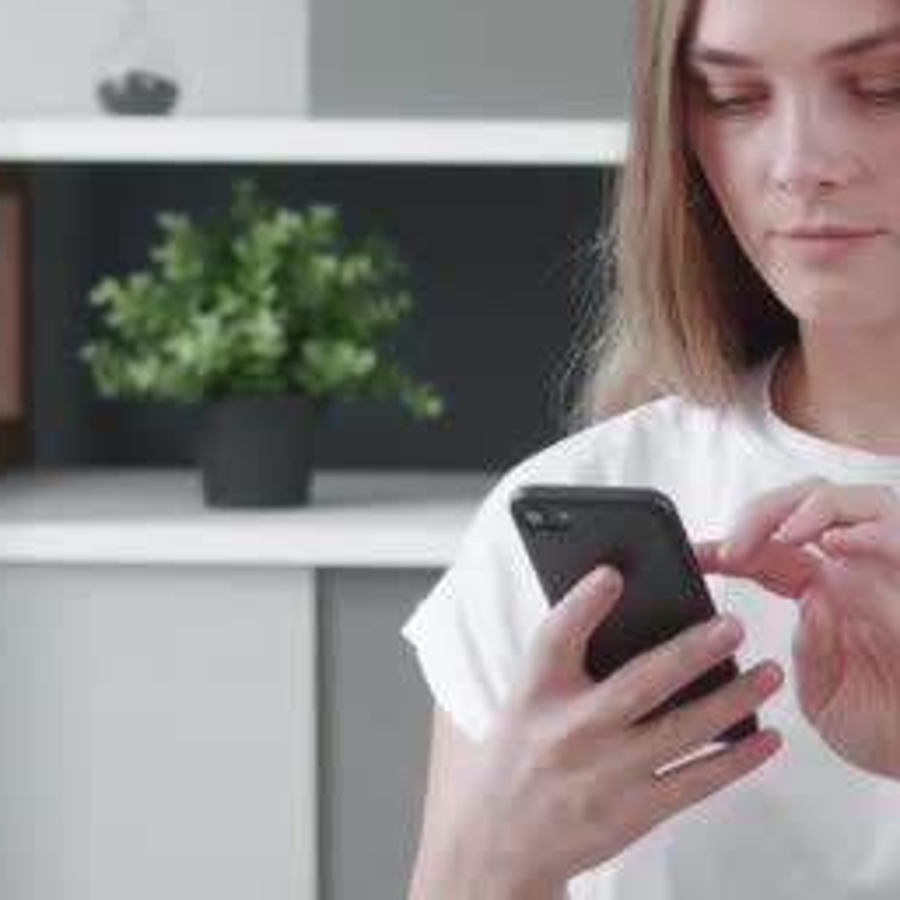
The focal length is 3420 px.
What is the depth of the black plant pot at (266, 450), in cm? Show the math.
Edges: (195, 448), (316, 448)
Real size ≈ 11.3 cm
Size in the image = 316 - 195 = 121 px
Distance = focal length * real size / size in the image = 3420 * 11.3 / 121 = 319.4 cm
